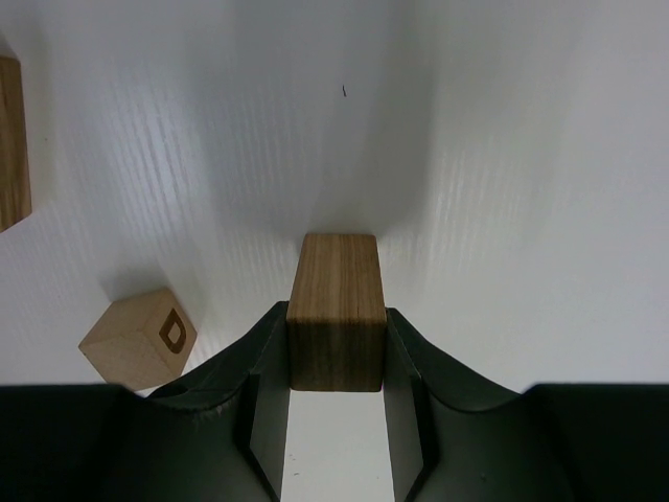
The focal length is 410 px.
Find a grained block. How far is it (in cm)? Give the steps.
Location: (15, 180)
Opposite edges: (15, 61), (15, 223)
Span in pixels = 223 - 61 = 162 px
Real span ~ 5.8 cm
Depth = focal length * real span / span in pixels = 410 * 5.8 / 162 = 14.7 cm
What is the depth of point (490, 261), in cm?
18.0
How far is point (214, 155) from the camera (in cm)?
15.4
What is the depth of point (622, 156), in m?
0.158
